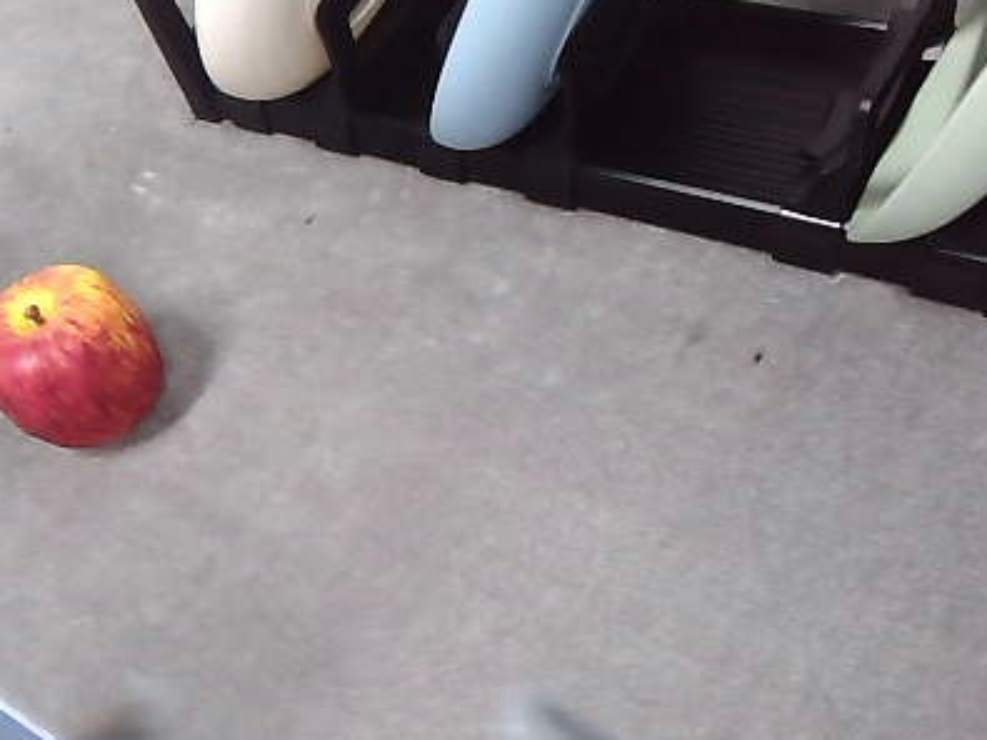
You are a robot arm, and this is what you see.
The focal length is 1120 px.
If this photo were rotated 90 degrees counterclockwise, would the apple end up nearer the top or bottom?
a) bottom
b) top
-> a)
After the wrist spins the camera 360 degrees about its viewing axis, where does the rack located at x=733, y=121 appear, right or left?
a) right
b) left
-> a)
Holding the gripper still, which way must the apple be shifted, left or right as the camera sees it, to end up at the gripper?
a) left
b) right
-> b)
